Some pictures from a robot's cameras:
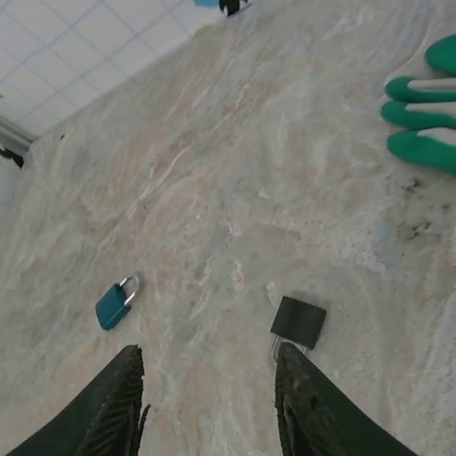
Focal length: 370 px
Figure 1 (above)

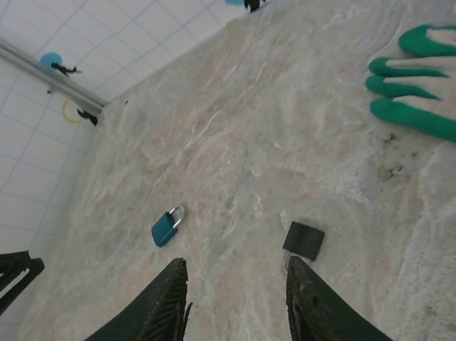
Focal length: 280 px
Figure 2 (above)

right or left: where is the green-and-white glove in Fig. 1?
right
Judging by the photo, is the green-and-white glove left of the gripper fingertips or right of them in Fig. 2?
right
